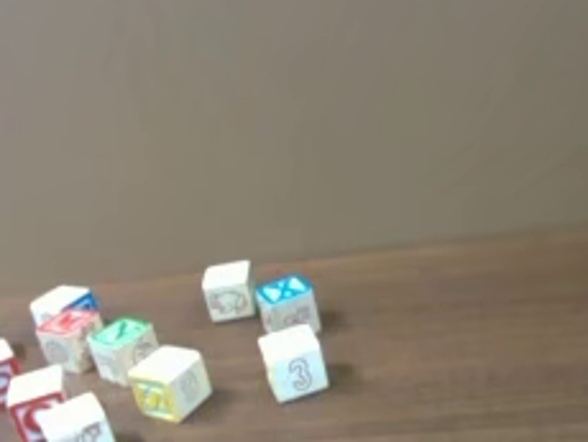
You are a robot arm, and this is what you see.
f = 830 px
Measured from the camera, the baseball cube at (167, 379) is 46 centimeters away.
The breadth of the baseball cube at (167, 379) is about 4 centimeters.
